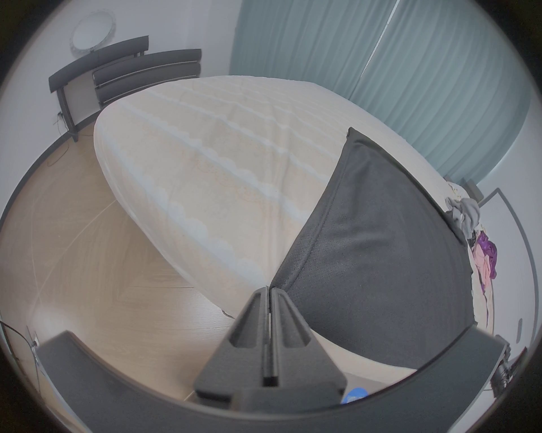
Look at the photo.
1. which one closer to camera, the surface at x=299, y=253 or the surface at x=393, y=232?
The surface at x=299, y=253.
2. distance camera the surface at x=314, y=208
0.152 meters.
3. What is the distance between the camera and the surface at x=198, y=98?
0.242 meters.
